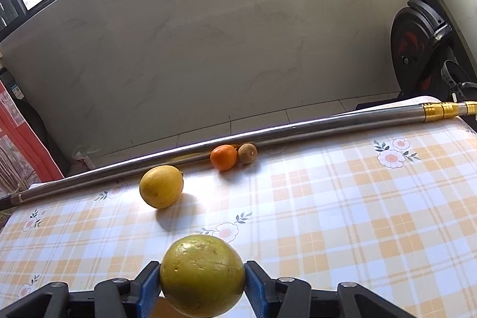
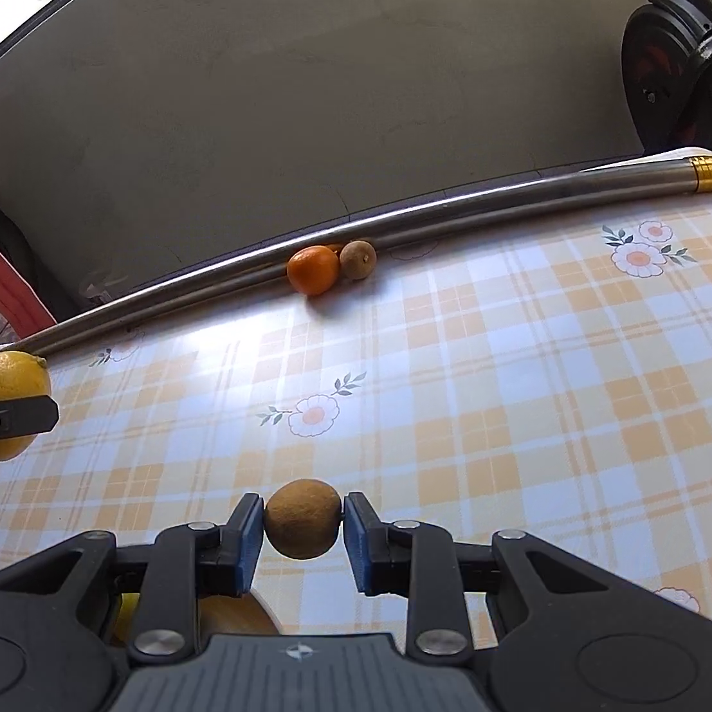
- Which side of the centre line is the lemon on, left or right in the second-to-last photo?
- left
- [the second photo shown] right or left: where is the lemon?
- left
